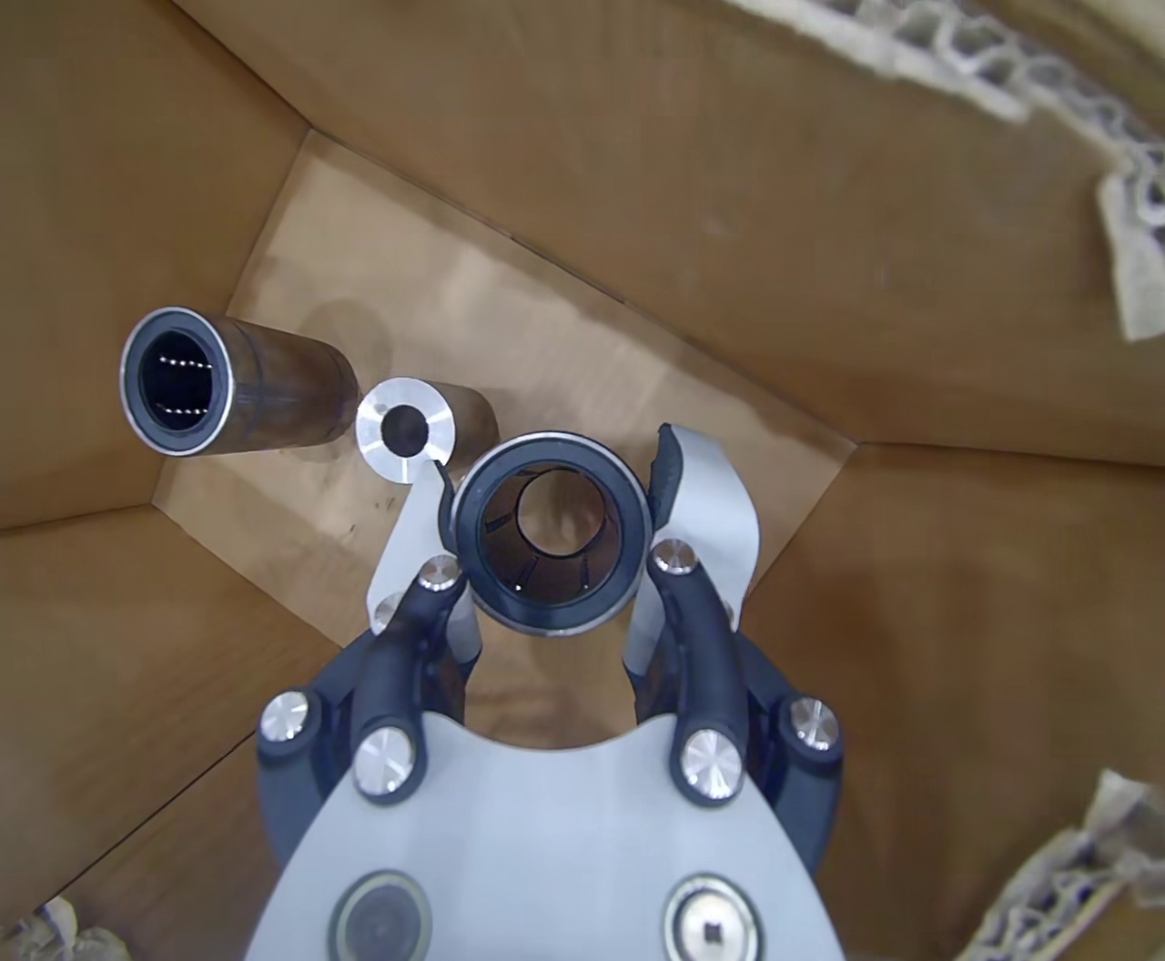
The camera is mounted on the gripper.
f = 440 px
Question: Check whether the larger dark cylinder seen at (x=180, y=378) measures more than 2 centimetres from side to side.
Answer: yes

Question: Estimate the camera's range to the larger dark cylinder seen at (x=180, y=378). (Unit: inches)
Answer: 6.2 inches

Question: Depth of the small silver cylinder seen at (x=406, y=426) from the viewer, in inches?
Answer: 6.3 inches

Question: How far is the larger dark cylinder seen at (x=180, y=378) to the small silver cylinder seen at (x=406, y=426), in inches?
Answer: 3.5 inches

